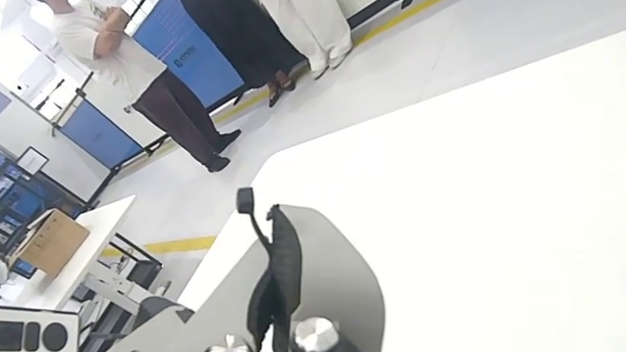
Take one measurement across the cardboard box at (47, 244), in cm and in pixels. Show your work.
True size ≈ 22.3 cm
Edge pixels: (32, 266), (69, 217)
Size in pixels = √((69 − 32)² + (266 − 217)²) = 61 px
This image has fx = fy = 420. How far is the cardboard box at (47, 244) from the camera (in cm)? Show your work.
Distance from the camera = focal length × true size ÷ size in pixels = 420 × 22.3 ÷ 61 = 153.5 cm
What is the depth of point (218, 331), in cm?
9.5
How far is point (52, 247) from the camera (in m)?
1.607
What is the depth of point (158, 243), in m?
2.937
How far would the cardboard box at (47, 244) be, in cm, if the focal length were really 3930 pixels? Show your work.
Distance from the camera = focal length × true size ÷ size in pixels = 3930 × 22.3 ÷ 61 = 1436.7 cm
